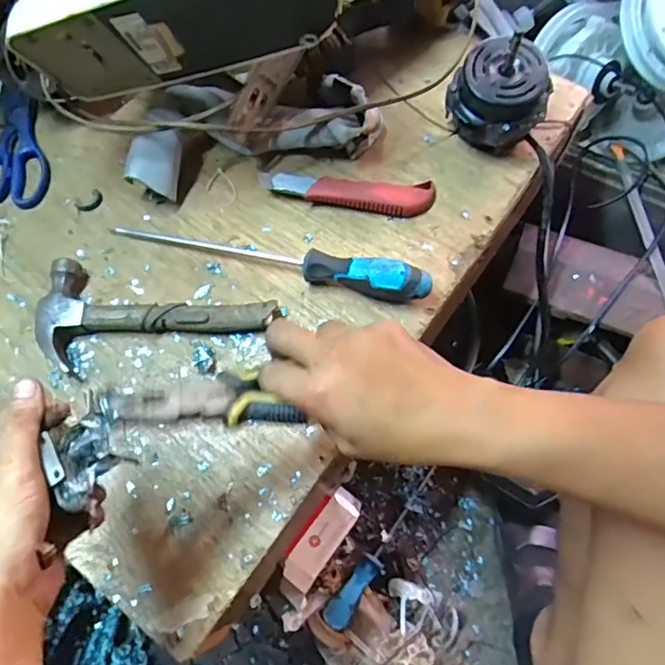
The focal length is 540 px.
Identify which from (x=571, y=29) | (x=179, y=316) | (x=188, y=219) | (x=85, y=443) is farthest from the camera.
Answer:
(x=571, y=29)

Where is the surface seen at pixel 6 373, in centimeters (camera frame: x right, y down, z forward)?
(-28.2, 3.5, 47.0)

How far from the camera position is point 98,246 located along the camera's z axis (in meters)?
0.516

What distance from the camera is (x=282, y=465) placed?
43.3 centimetres

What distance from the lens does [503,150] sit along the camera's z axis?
0.525 meters

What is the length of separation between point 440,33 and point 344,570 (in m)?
0.649

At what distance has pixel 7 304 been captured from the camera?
49.6 cm

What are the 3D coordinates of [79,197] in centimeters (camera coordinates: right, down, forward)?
(-25.0, -13.4, 53.8)

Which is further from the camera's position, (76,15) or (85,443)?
(76,15)

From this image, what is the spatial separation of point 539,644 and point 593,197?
0.541 meters

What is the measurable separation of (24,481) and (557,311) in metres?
0.569

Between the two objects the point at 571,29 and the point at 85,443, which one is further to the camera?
the point at 571,29

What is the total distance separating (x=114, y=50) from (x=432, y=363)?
0.358 meters

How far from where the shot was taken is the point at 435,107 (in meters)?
0.557

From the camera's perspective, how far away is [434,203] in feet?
1.713

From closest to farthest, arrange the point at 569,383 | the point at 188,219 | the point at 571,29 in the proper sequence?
the point at 188,219, the point at 571,29, the point at 569,383

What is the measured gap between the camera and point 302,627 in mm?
668

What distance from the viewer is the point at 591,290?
2.088 ft

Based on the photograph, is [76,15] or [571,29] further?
[571,29]

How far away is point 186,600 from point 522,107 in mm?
490

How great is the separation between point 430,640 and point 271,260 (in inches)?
19.94

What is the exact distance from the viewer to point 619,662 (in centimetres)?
39.4

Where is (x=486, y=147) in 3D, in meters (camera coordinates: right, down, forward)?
(0.150, -0.180, 0.527)
